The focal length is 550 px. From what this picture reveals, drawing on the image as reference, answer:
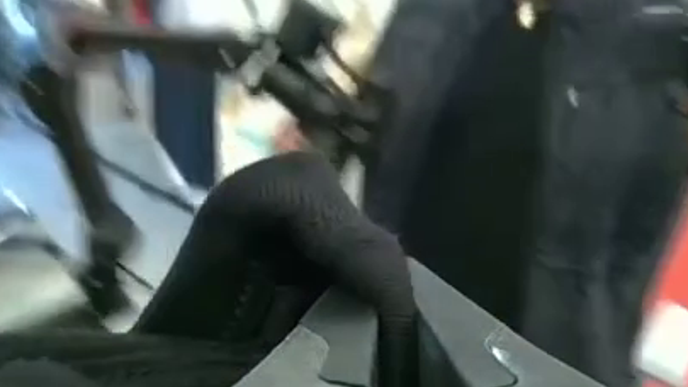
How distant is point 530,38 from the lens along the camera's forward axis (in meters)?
0.600

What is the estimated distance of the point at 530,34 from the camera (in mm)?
600

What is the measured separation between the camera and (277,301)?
0.394 ft

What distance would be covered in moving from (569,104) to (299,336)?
1.884 ft

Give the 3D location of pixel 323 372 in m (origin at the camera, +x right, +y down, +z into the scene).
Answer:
(-0.002, 0.020, 0.063)

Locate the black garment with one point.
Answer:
[303, 224]

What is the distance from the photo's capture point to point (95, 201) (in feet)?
2.494

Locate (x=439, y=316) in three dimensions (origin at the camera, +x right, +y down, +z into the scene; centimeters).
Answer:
(1.3, 1.7, 7.9)

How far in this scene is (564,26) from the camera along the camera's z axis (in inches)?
22.69

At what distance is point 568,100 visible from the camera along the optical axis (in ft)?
1.904

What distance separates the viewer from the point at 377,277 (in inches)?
3.62

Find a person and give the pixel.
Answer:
(552,133)

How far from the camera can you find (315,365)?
64mm
